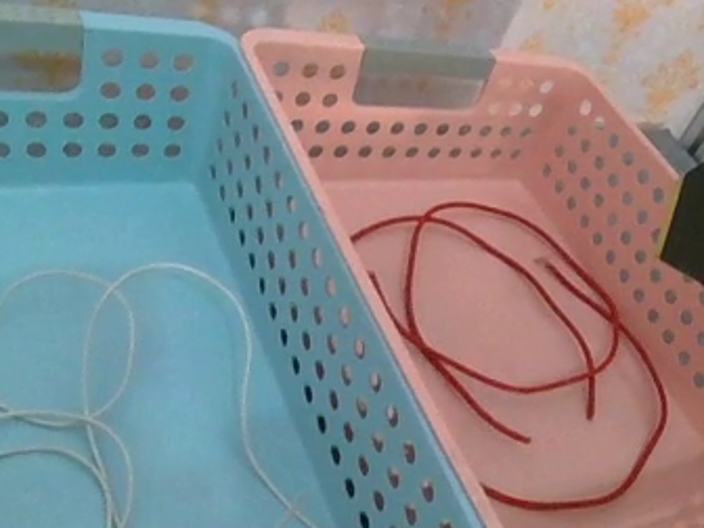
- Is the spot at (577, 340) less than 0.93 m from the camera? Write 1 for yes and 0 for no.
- 1
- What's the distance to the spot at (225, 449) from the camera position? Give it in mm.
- 327 mm
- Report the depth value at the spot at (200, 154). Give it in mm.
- 419 mm
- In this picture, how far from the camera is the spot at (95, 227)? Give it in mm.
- 393 mm
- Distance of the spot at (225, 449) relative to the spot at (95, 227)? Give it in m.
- 0.128 m
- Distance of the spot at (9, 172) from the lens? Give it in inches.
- 15.4 in
